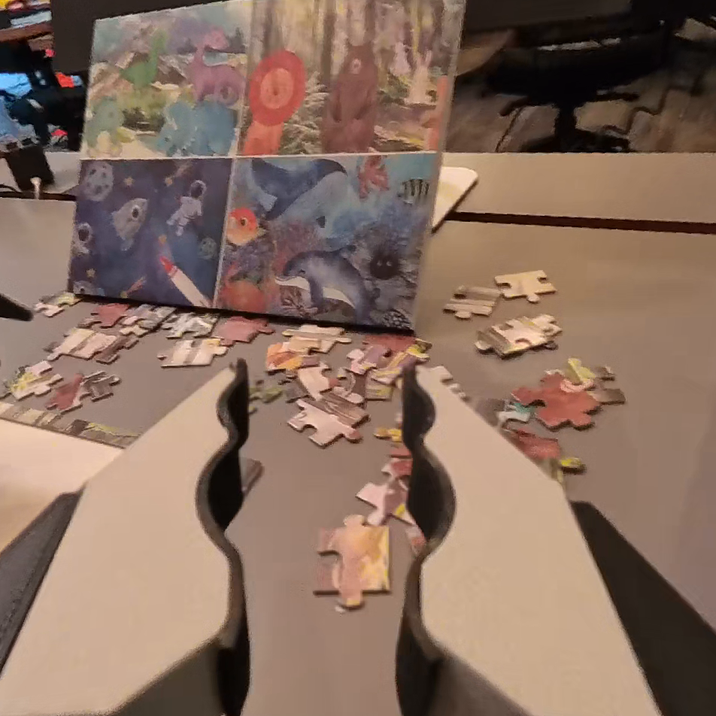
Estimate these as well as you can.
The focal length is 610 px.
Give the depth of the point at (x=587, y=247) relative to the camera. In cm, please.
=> Roughly 46.7 cm.
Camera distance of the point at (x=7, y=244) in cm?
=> It's about 63.8 cm away.
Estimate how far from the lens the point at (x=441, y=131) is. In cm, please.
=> Roughly 39.6 cm.
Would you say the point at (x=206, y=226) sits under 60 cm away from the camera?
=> yes
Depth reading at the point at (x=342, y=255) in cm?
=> Approximately 41.3 cm.
